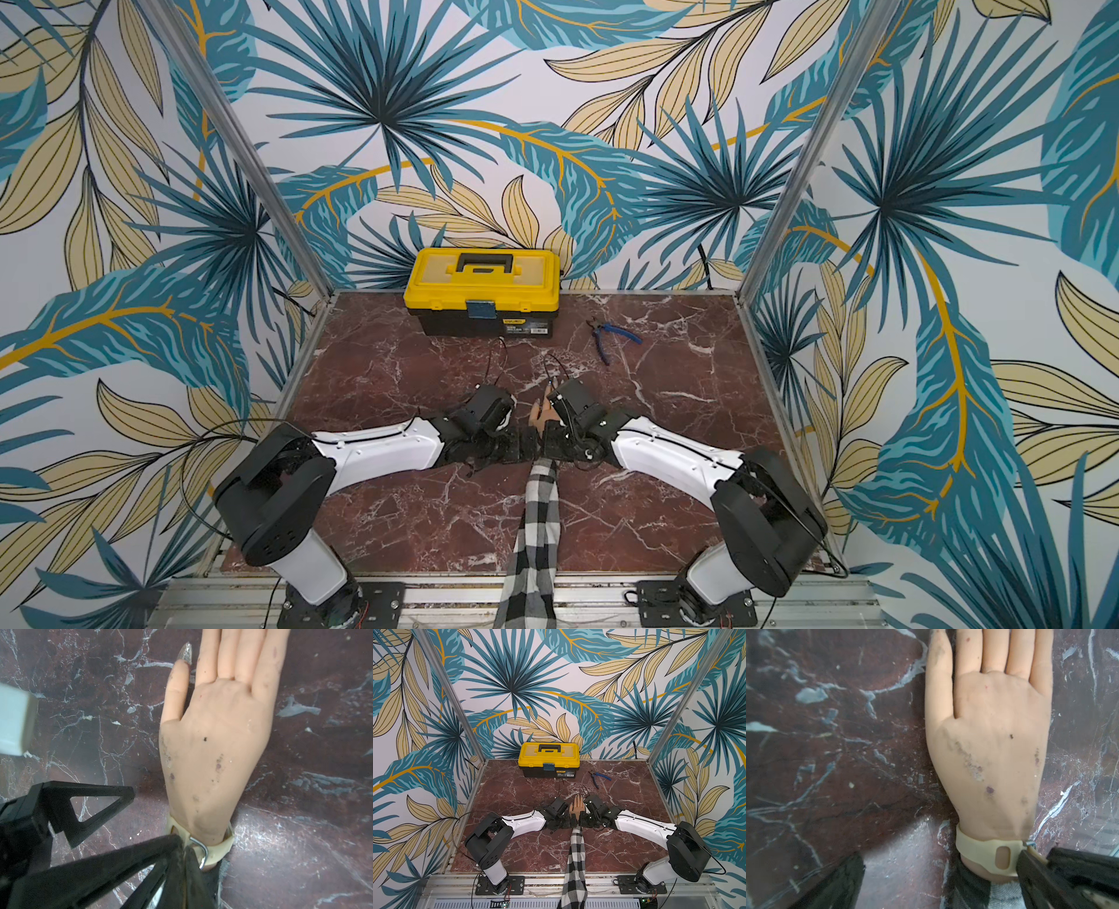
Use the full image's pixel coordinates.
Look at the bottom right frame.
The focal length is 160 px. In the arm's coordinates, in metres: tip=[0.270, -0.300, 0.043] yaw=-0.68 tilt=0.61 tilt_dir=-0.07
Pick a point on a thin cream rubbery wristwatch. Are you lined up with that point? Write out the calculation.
Thin cream rubbery wristwatch: at (980, 847)
Spot straight below the gripper: (919, 834)
Error right in the image ≈ 0.028 m
Error up in the image ≈ 0.001 m
Image right, in the arm's axes = (cos(yaw), sin(yaw)) = (cos(-0.68), sin(-0.68)) = (0.778, -0.629)
Image up, in the arm's axes = (-sin(yaw), cos(yaw)) = (0.629, 0.778)
Move = error right × image right + error up × image up = 0.028 × (0.778, -0.629) + 0.001 × (0.629, 0.778) = (0.022, -0.017) m
Target = tip + move = (0.270, -0.300) + (0.022, -0.017) = (0.292, -0.317) m
Distance to move = √(0.022² + (-0.017)²) = 0.028 m
Lined up (within 0.02 m)? 0.028 ≥ 0.02, so no
